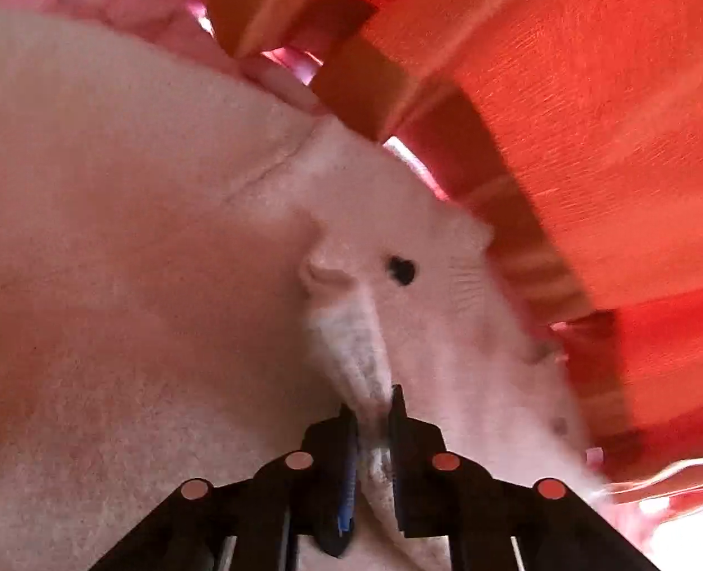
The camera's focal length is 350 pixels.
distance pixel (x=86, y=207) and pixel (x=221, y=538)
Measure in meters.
0.098 meters
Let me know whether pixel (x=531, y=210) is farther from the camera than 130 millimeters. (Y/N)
Y
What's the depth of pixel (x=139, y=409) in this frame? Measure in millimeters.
73 millimeters
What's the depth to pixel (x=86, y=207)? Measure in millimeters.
79 millimeters
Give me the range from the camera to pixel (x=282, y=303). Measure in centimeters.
12.0 centimeters
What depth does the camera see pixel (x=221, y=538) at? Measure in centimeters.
5.9 centimeters
